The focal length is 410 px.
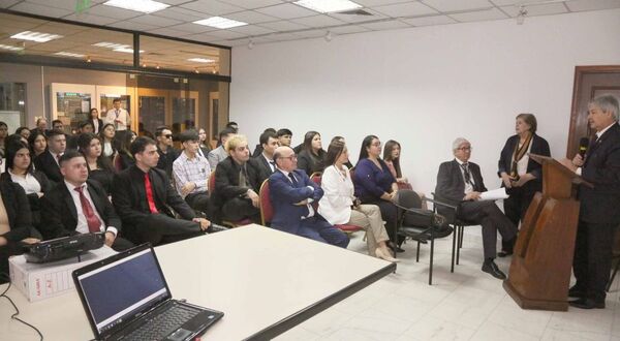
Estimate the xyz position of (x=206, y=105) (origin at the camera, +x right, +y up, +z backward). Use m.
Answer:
(-2.16, 1.34, -8.60)

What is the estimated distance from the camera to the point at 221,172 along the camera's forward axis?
13.6 feet

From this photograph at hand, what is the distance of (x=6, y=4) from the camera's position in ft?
18.0

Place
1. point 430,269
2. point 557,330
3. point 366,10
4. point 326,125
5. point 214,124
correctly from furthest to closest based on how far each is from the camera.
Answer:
1. point 214,124
2. point 326,125
3. point 366,10
4. point 430,269
5. point 557,330

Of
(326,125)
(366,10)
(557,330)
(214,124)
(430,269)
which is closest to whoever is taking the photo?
(557,330)

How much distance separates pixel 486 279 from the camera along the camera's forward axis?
4066mm

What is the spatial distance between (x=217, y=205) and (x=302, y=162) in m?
1.69

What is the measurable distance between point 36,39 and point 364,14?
6.14 metres

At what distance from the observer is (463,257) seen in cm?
476

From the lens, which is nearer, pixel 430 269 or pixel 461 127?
pixel 430 269

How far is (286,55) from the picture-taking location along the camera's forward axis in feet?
24.7

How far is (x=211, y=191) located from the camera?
4215 millimetres

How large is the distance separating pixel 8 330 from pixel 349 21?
5429mm

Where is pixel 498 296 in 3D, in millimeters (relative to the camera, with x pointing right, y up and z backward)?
(1676, -1116, -3674)

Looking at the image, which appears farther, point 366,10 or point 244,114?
point 244,114

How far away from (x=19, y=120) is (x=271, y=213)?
21.7 feet

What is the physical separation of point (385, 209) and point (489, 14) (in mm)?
2810

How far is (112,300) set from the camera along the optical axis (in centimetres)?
141

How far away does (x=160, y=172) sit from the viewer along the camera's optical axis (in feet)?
11.9

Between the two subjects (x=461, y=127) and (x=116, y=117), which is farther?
(x=116, y=117)

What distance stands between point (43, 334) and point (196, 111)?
7605mm

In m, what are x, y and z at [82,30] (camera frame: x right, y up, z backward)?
(-3.77, 2.31, -6.83)

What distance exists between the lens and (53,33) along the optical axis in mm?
7074
